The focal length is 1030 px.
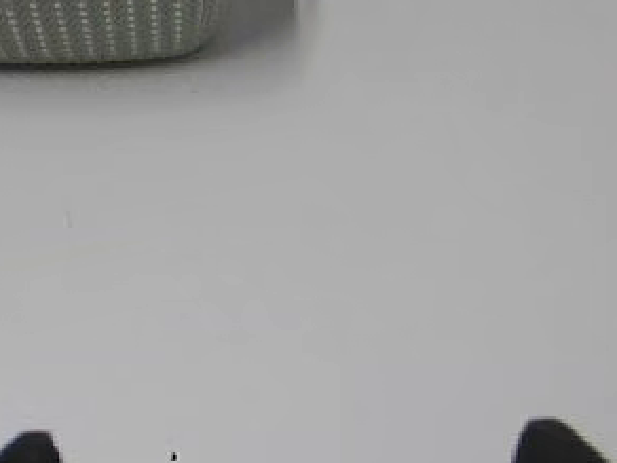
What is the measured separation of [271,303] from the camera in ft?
1.368

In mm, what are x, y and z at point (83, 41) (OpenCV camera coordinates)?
(-105, -88, 491)

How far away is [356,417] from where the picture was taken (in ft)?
1.255

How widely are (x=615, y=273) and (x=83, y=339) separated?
0.715 ft

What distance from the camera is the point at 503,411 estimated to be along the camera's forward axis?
1.265 ft

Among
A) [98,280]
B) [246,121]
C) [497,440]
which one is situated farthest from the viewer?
[246,121]

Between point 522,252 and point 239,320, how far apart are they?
0.123 m

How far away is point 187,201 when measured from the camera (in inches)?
17.82

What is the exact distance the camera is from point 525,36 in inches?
20.82

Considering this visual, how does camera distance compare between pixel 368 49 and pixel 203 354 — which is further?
pixel 368 49

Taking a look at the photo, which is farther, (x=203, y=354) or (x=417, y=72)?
(x=417, y=72)

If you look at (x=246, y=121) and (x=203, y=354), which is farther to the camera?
(x=246, y=121)

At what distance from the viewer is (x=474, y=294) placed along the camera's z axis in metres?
0.421

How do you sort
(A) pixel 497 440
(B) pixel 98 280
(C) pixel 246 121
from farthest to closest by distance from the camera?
(C) pixel 246 121 → (B) pixel 98 280 → (A) pixel 497 440

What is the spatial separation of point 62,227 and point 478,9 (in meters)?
0.244

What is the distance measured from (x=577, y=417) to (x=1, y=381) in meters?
0.217

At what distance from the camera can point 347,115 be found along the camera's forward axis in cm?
49.0

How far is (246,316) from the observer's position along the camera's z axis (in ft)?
1.354

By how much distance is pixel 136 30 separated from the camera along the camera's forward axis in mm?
488

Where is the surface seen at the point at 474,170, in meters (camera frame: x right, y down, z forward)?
(0.074, -0.027, 0.467)

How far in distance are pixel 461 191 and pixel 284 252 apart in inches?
3.36

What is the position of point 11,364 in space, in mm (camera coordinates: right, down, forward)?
(-114, 51, 396)

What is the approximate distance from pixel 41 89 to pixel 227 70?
89 mm
